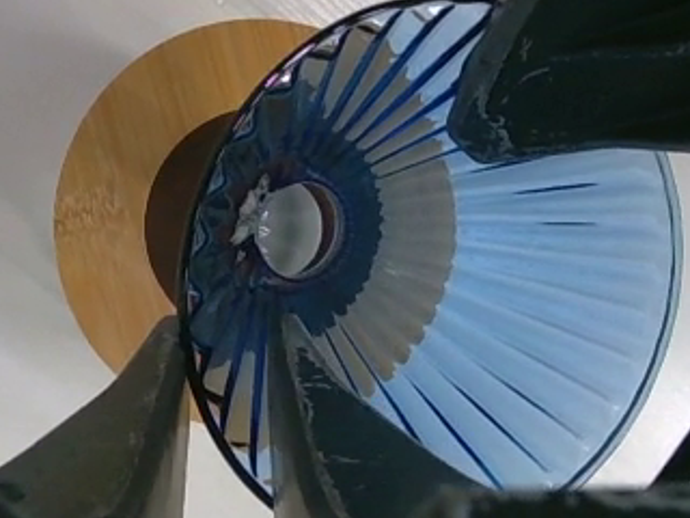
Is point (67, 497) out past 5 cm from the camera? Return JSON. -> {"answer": true}
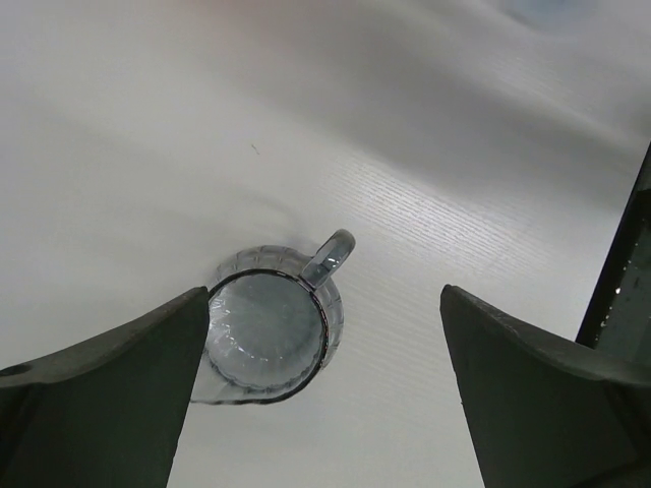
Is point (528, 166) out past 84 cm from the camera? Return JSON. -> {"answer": false}
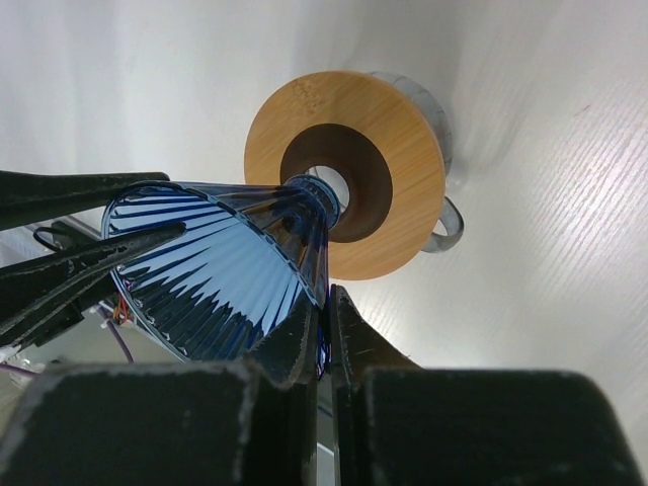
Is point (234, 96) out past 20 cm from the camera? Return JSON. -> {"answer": true}
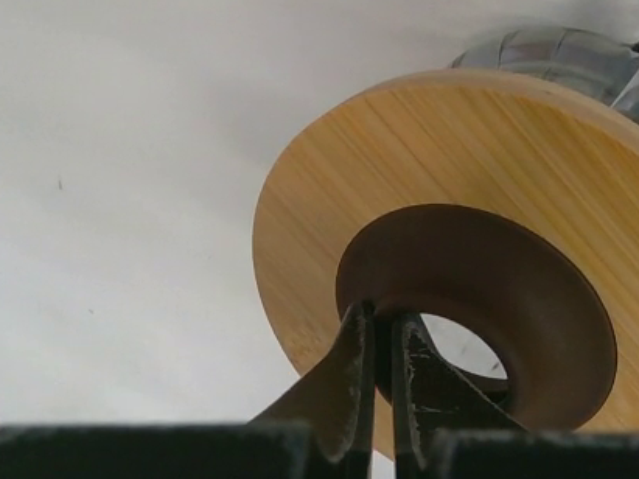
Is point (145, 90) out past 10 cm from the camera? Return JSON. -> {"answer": true}
